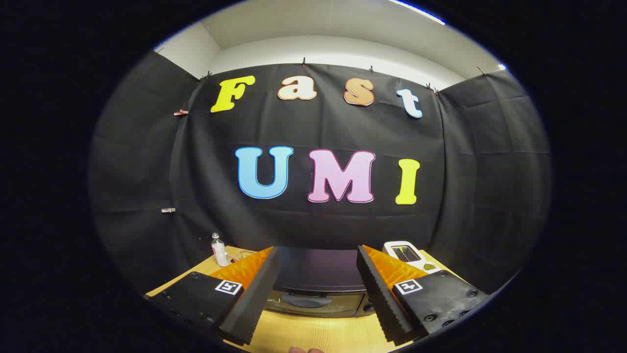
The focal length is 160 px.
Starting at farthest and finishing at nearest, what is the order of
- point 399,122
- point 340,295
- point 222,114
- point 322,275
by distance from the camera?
point 399,122
point 222,114
point 322,275
point 340,295

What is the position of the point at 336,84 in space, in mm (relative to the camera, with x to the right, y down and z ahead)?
(119, -747, 864)

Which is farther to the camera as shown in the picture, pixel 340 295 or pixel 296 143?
pixel 296 143

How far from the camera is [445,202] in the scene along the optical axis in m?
0.912

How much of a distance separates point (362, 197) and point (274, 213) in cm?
49.8

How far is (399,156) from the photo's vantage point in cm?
90.1

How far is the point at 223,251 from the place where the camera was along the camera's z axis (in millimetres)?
555

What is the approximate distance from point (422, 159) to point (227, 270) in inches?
46.16

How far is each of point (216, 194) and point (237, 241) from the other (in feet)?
1.112

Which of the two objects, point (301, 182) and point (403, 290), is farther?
point (301, 182)

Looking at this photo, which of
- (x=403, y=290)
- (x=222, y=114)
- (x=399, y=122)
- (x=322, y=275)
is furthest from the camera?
(x=399, y=122)

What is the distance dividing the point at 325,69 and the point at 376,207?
111.0 cm

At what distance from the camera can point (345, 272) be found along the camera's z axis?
35.5 cm

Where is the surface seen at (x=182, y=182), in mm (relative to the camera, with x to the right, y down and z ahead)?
(-871, -3, 757)

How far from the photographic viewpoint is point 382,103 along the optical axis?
0.900m

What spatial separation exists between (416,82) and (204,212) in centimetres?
201.2

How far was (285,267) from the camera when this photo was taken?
37.7cm

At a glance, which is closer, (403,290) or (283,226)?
(403,290)

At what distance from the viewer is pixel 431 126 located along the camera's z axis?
93.7 cm

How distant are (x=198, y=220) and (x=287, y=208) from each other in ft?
1.972

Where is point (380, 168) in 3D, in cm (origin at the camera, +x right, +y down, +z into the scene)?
(36.4, -9.5, 88.7)

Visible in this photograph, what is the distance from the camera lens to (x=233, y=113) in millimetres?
796

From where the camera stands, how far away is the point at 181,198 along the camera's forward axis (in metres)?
0.757
